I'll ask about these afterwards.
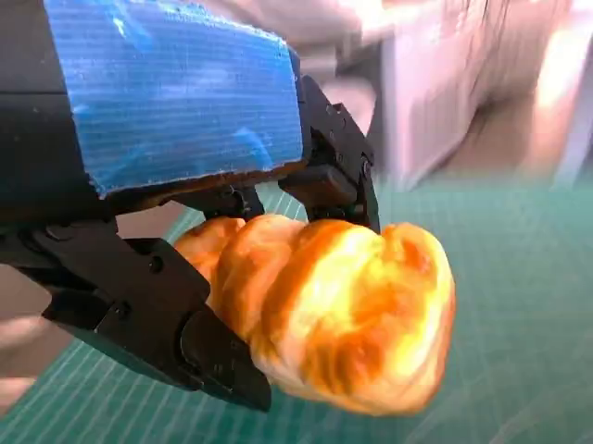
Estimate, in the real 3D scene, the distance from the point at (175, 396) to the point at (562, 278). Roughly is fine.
233 mm
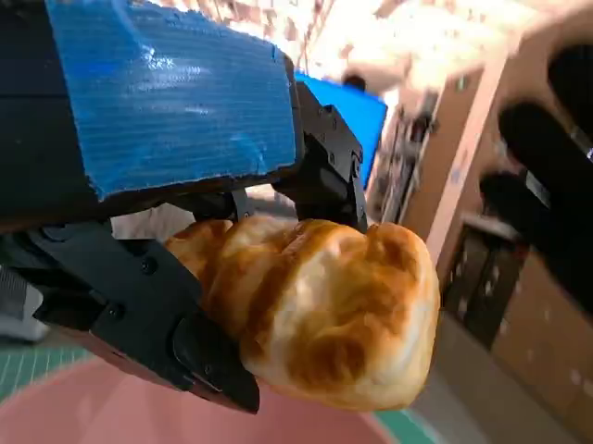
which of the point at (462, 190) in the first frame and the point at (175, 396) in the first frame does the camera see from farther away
the point at (462, 190) in the first frame
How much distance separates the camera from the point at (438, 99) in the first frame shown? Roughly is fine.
892 mm
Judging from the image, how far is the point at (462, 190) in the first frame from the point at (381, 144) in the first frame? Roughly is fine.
526 mm
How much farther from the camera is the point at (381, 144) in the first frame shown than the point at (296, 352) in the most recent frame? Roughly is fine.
737 mm
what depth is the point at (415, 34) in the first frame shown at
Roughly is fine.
745 mm
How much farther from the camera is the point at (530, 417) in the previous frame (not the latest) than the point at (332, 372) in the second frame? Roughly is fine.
73 mm
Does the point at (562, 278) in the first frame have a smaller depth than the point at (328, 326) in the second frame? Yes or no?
no
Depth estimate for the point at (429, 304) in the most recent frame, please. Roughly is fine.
91 mm
